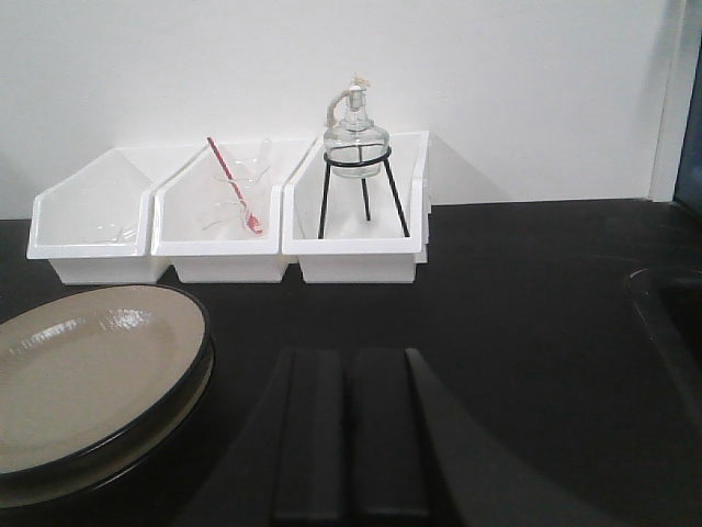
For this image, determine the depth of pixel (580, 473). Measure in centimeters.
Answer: ~38.3 cm
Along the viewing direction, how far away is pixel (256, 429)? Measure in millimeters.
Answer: ~88 mm
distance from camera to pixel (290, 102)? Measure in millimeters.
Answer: ~760 mm
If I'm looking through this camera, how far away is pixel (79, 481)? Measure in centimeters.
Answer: ~36.0 cm
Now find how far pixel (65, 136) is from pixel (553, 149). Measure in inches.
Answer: ~28.2 in
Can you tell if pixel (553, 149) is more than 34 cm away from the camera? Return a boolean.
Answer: true
